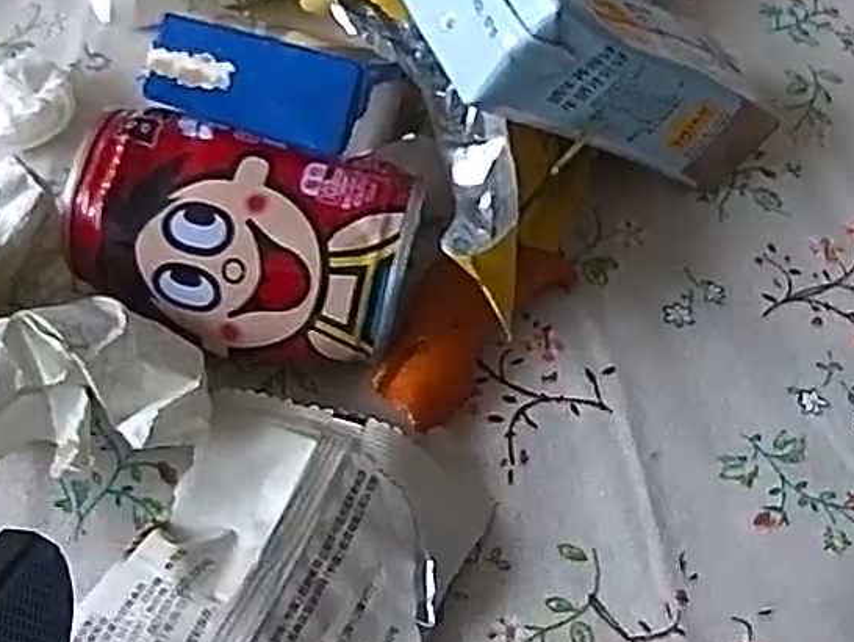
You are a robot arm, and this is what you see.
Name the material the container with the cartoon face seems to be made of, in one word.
Metal
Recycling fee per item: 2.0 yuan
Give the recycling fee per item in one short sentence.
The recycling fee is 2.0 yuan per item.
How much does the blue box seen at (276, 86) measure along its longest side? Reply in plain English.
End to end, the blue box seen at (276, 86) spans about 6.2cm.
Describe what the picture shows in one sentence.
A red can with a cartoon face lies among a blue box, a light-blue carton, a piece of orange peel, crumpled white tissues and empty wrappers on a pale cloth with a floral pattern.
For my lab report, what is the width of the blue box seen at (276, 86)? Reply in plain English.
The blue box seen at (276, 86) measures 2.5cm across.
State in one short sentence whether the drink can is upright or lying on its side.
The can is lying on its side.
